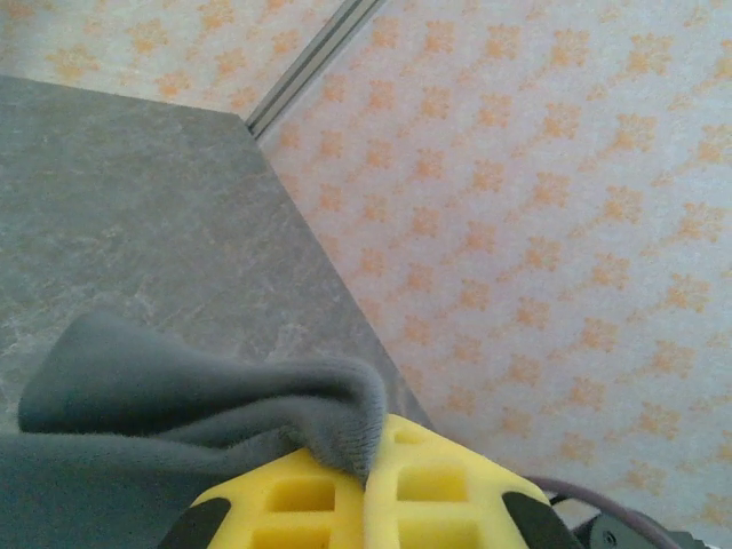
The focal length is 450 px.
If you measured straight from the point at (702, 421) to the point at (585, 58) with a ruler, what would you get in metres? Reply in plain English.
They're about 0.512 m apart.
distance from camera to the point at (695, 454) in metres? Reply in plain English.
The depth is 0.614 m.
How far off is the point at (492, 445) from whoever took this picture in metres? Reply in plain English.
About 0.753 m from the camera.
Measure the straight-line distance from the point at (335, 299) to the point at (695, 454). In metres, please. Reply in plain English.
approx 0.555 m
